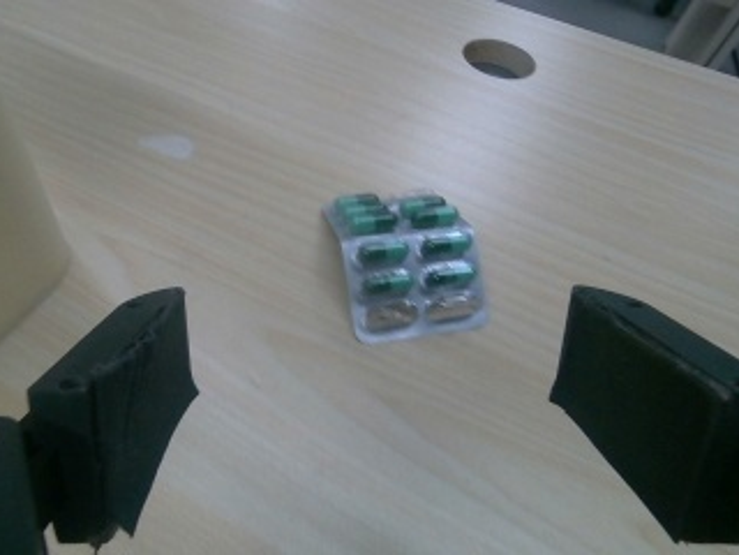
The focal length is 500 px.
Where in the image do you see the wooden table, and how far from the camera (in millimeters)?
<647, 174>, 295 mm

